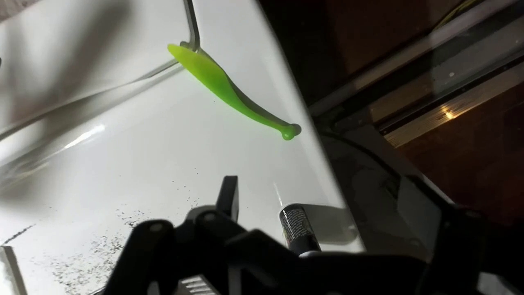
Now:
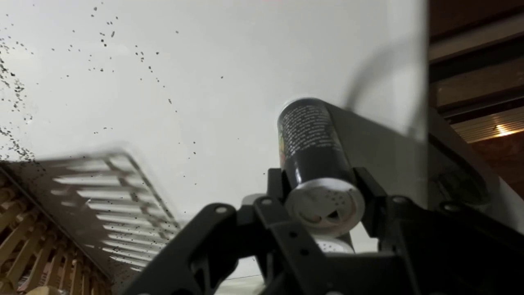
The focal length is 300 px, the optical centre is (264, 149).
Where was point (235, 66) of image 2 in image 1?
[256, 202]
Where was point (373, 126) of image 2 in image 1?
[325, 208]
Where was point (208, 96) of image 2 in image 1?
[244, 216]
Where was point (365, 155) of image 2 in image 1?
[325, 220]
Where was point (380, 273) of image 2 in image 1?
on the gripper
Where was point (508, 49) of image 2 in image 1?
[414, 71]
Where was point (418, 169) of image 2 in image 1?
[352, 219]
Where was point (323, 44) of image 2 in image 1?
[293, 185]
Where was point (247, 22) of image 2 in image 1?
[258, 186]
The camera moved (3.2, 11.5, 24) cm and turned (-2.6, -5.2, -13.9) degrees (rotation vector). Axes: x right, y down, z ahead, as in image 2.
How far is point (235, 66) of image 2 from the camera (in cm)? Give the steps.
Match in image 1: (256, 202)
Lens distortion: small
Without the rotation = (256, 202) rotated by (2.6, 5.2, 13.9) degrees = (272, 188)
Shift in y = 188 − 66 = 122 px
Pixels from centre = 188 − 149 = 39 px
Depth = (focal length × move down − pixels from centre × move ahead) / shift = (300 × 11.5 − 39 × 24) / 122 = (3450 − 936) / 122 = 2514 / 122 = 20.6 cm
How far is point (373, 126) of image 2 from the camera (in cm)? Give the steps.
Match in image 1: (325, 208)
Lens distortion: small
Without the rotation = (325, 208) rotated by (2.6, 5.2, 13.9) degrees = (338, 211)
Shift in y = 211 − 126 = 85 px
Pixels from centre = 211 − 149 = 62 px
Depth = (focal length × move down − pixels from centre × move ahead) / shift = (300 × 11.5 − 62 × 24) / 85 = (3450 − 1488) / 85 = 1962 / 85 = 23.1 cm
